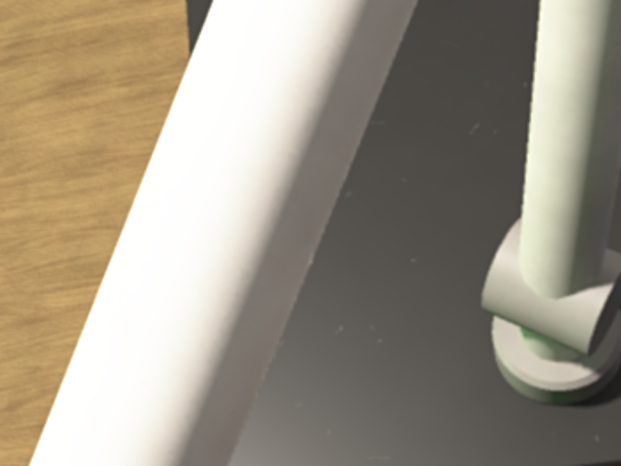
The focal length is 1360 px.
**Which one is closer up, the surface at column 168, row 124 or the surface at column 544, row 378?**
The surface at column 168, row 124.

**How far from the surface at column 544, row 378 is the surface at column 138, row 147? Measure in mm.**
1080 millimetres.

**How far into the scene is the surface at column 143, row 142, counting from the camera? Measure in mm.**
1891 millimetres.

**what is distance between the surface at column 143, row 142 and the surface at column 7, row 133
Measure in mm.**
207 millimetres.

